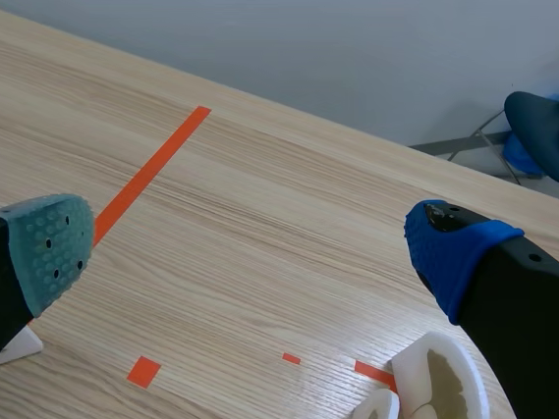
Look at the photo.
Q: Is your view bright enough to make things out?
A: Yes, the scene is evenly lit and the main items are easy to see.
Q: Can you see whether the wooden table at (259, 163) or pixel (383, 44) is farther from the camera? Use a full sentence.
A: Out of the wooden table at (259, 163) and pixel (383, 44), the one further from the camera is pixel (383, 44).
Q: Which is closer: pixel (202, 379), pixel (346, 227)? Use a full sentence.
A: Looking at pixel (202, 379) and pixel (346, 227), what sits nearer the lens is pixel (202, 379).
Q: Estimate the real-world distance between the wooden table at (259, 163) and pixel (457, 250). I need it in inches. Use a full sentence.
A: Going straight from the wooden table at (259, 163) to pixel (457, 250) covers 15 inches.
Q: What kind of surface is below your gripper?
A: It is a light wood-grain tabletop with strips of orange-red tape on it.
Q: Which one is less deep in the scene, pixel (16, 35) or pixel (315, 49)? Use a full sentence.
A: In this photo, of pixel (16, 35) and pixel (315, 49), the one closer to the camera is pixel (16, 35).
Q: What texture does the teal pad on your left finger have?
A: small raised bumps with dark holes
